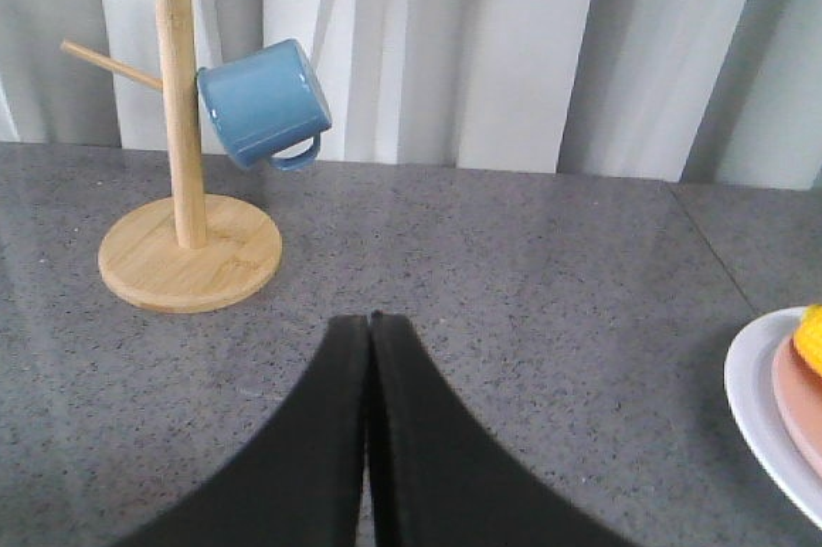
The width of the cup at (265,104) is 2.9 inches.
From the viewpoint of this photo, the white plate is 16.9 inches away.
